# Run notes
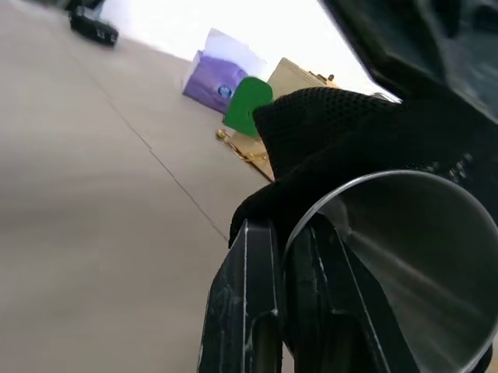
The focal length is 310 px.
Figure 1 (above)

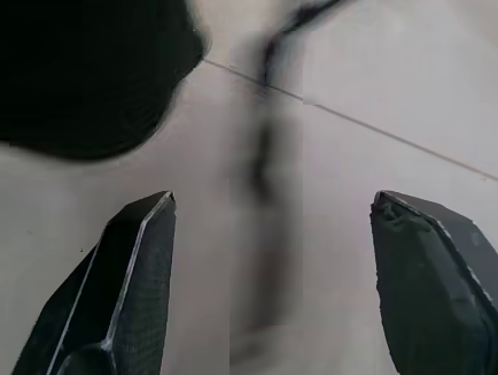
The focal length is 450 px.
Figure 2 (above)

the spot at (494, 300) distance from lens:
2.5 inches
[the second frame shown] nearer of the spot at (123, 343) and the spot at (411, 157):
the spot at (123, 343)
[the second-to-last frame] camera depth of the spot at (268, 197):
3.2 inches
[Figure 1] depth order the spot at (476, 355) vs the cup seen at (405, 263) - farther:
the cup seen at (405, 263)
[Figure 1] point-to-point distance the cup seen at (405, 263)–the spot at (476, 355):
1.2 inches
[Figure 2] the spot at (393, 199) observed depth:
3.7 inches
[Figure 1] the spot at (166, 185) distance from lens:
10.7 inches
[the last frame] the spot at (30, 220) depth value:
4.7 inches
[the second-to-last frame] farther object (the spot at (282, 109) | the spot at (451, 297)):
the spot at (282, 109)
